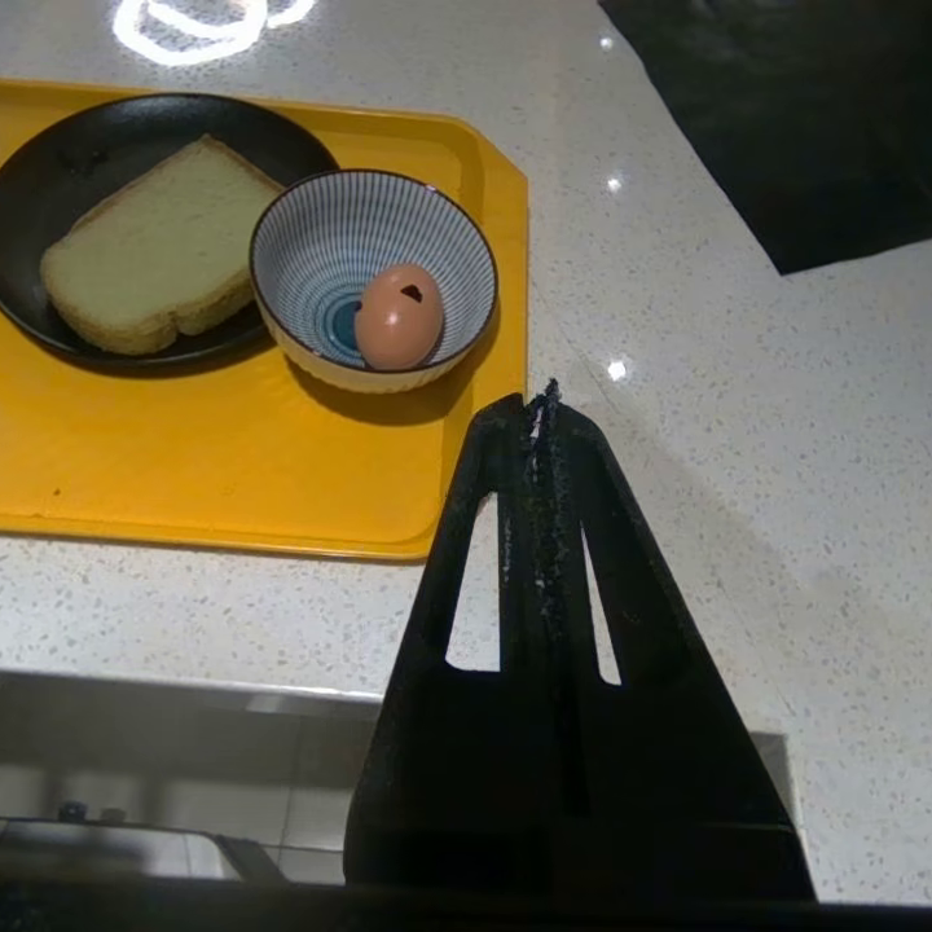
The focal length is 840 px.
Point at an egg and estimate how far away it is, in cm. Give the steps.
Pixel: (403, 312)
Edges: (398, 264), (398, 369)
Size in pixels = 369 - 264 = 105 px
True size ≈ 5.0 cm
Depth = focal length × true size / size in pixels = 840 × 5.0 / 105 = 40.0 cm
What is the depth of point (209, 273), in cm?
42.6
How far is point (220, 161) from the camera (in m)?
0.464
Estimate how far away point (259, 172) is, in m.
0.461
